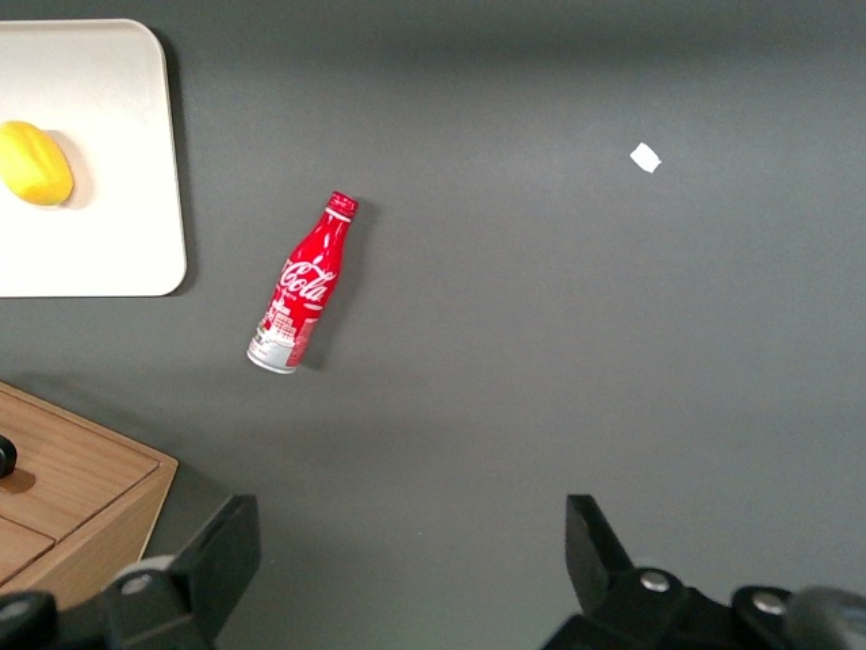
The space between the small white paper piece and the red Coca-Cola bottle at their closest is 0.28 meters.
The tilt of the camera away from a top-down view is 10°.
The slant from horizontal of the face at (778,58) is 0°.
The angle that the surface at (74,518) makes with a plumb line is 0°.
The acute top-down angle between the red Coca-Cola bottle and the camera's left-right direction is 63°.
